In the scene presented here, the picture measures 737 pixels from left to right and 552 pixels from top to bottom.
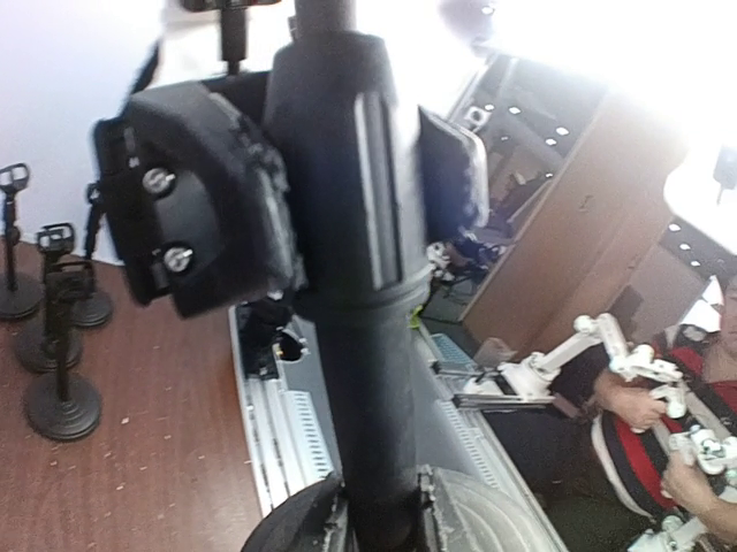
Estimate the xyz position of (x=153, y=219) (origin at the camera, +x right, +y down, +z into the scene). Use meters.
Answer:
(-0.060, -0.018, 0.091)

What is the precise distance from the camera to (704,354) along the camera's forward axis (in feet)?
2.492

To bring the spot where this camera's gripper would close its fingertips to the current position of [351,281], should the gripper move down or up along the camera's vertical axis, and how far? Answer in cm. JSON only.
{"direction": "up", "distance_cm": 5.4}

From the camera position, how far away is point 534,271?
2.886 m

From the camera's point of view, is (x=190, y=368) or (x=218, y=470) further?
(x=190, y=368)

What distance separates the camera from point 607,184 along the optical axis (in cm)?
236.9

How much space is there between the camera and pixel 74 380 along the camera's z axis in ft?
1.369

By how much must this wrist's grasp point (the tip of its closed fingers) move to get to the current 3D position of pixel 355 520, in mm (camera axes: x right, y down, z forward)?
(-6, -1, -17)

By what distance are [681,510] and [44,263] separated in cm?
131.1

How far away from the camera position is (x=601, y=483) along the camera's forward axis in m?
0.796

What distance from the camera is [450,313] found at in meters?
3.563

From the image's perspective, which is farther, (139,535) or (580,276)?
(580,276)

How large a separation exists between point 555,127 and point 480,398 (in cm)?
275.3

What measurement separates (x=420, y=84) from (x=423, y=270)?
0.761 metres

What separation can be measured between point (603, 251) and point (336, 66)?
112.02 inches

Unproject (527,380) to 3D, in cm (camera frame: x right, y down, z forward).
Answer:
(42.8, 26.3, 103.7)

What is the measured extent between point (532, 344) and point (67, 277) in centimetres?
294.7

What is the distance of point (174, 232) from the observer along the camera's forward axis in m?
0.091

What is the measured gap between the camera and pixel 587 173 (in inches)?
98.36

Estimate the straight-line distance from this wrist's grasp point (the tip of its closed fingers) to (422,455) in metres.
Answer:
0.651

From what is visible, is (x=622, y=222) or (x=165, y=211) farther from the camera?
(x=622, y=222)

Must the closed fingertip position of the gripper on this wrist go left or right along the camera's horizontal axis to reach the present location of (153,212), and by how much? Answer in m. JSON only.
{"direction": "left", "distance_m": 0.061}

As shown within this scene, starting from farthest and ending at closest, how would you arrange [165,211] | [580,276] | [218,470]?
[580,276], [218,470], [165,211]

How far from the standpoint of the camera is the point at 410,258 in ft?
0.196

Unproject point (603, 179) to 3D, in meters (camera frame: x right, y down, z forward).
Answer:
(1.615, -0.775, 2.391)

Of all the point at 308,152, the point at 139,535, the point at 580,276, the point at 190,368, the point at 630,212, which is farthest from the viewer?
the point at 580,276

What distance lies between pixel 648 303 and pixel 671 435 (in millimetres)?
2343
